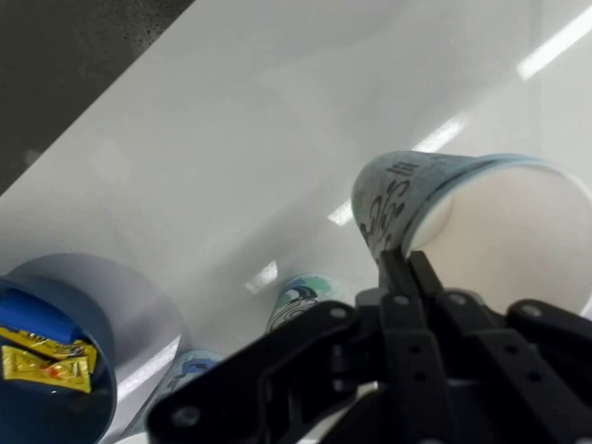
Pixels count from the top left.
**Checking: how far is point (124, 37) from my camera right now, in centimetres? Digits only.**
115.5

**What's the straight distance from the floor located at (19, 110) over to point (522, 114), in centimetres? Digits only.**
128.3

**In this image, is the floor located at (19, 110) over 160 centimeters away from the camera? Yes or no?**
no

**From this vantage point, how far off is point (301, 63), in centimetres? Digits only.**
33.2

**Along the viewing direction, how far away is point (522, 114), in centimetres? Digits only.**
33.4

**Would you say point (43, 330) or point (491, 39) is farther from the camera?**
point (43, 330)

